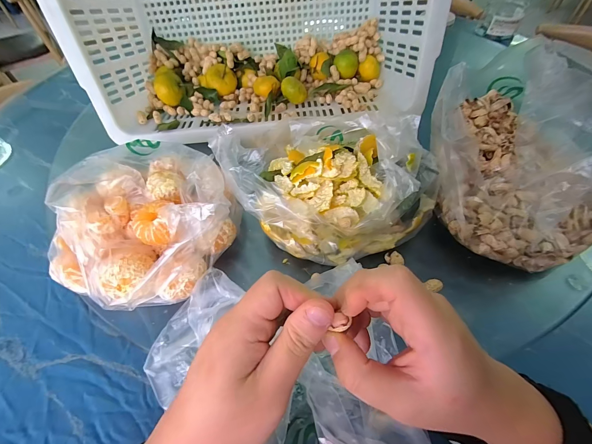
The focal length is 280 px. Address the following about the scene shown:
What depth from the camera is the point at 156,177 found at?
0.340 m

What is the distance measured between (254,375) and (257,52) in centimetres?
58.1

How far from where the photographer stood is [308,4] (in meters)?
0.509

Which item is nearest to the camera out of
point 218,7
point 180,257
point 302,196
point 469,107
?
point 180,257

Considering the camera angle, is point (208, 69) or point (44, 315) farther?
point (208, 69)

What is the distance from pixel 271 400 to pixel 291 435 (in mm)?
140

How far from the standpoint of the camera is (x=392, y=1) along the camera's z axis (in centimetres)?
45.1

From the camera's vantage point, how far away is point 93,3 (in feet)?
1.339

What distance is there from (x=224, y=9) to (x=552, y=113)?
21.09 inches

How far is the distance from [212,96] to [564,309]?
0.599m

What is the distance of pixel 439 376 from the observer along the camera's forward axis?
152 mm

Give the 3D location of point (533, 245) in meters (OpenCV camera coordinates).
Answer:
(0.260, 0.026, 0.303)

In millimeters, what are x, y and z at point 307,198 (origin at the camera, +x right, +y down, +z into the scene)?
(13, -28, 328)

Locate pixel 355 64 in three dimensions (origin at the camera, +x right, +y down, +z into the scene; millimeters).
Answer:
(110, -289, 510)

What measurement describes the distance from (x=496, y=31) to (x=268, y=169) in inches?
28.91

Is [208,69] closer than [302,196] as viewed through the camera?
No

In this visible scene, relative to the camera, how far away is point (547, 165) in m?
0.307

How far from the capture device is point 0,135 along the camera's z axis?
56.4 centimetres

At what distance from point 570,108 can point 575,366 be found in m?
0.274

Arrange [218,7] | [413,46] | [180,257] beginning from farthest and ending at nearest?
1. [218,7]
2. [413,46]
3. [180,257]

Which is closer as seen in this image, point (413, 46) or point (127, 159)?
point (127, 159)

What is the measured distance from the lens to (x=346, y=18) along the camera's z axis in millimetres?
517

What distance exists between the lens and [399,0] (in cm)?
43.5
